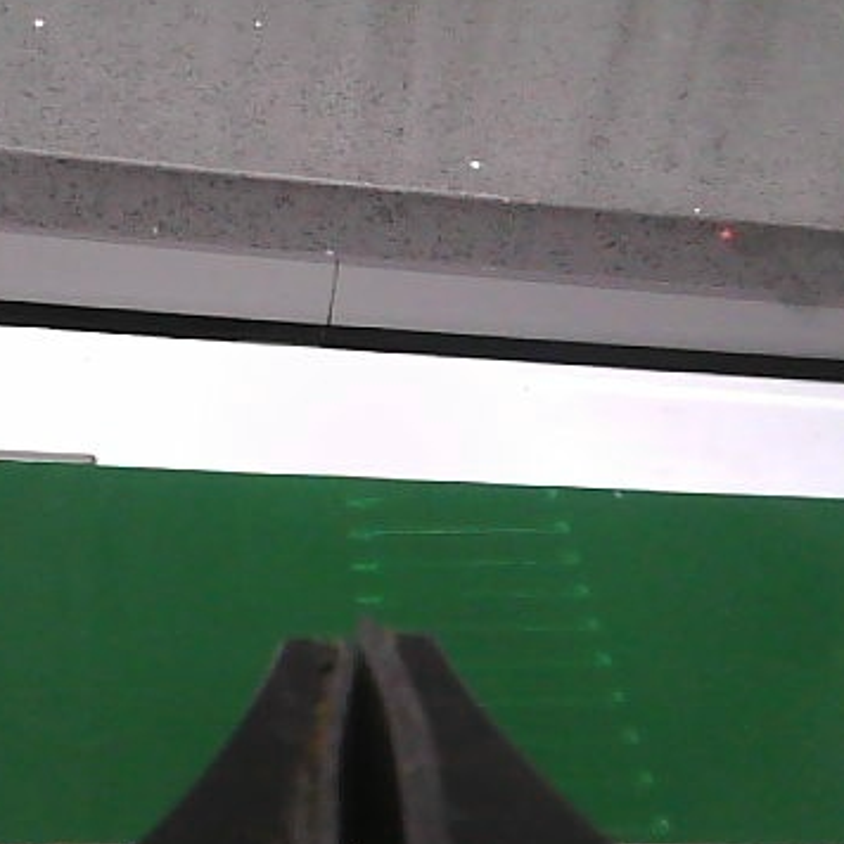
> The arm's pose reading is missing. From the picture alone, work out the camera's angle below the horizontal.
37°
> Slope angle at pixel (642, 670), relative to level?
1°
